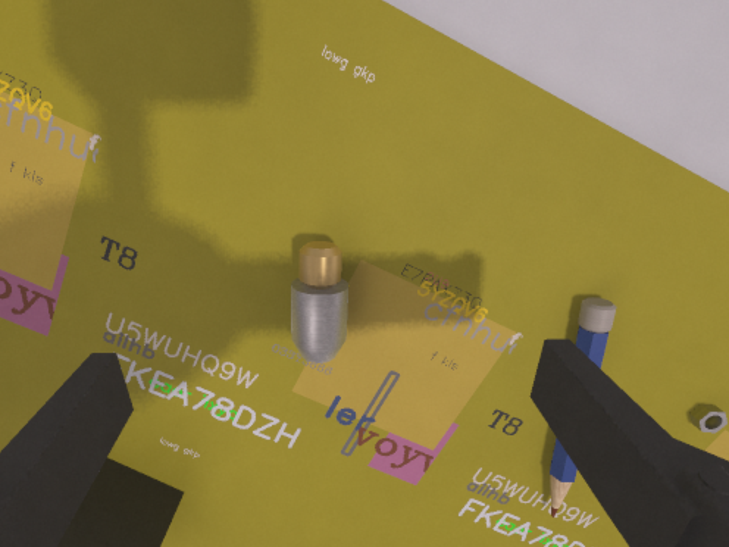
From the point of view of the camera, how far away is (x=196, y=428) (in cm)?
16.8

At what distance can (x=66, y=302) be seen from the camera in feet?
0.481

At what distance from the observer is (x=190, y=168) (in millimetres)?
133

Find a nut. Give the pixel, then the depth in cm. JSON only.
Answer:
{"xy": [709, 418], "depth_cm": 17.7}

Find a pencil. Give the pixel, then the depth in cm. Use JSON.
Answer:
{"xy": [593, 343], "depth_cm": 15.2}

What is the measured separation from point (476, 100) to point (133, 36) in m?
0.109

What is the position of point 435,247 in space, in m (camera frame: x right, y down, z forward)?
(0.025, -0.009, 0.147)

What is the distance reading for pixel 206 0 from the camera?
4.65 inches

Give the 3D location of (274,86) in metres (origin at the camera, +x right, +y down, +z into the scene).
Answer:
(-0.029, -0.060, 0.127)

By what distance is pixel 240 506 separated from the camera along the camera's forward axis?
183mm

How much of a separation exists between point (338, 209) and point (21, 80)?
110 mm

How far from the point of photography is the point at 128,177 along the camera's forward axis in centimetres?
13.3

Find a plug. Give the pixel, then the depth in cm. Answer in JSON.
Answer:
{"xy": [319, 303], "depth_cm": 13.1}

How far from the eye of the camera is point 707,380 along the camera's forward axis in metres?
0.171

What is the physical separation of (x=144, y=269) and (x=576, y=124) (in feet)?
0.512

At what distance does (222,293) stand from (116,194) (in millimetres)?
50

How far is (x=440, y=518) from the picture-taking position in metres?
0.190
